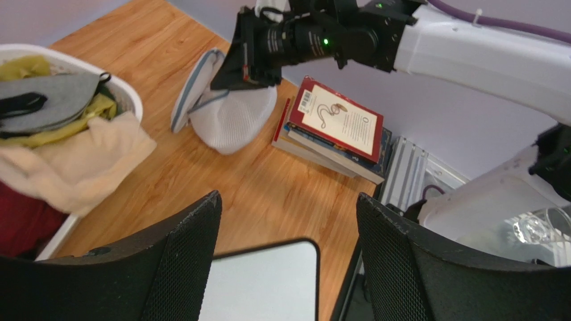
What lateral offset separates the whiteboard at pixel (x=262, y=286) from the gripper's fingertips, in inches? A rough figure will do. 1in to the left.
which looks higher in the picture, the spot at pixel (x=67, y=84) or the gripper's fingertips The spot at pixel (x=67, y=84).
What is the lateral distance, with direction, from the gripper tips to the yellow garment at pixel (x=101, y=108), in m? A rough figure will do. 0.28m to the left.
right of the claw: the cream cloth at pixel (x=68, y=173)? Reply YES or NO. NO.
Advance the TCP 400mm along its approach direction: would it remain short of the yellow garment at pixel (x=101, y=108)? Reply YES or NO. NO.
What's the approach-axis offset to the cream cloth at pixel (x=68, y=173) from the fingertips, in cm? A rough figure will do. 13cm.
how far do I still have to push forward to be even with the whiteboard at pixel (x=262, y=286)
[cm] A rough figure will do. 2cm.
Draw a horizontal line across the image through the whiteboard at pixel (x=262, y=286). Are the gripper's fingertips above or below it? Above.
